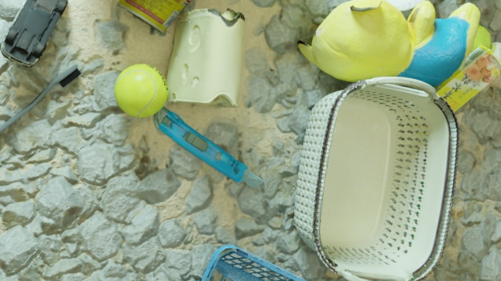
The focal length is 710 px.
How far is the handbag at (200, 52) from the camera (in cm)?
86.7
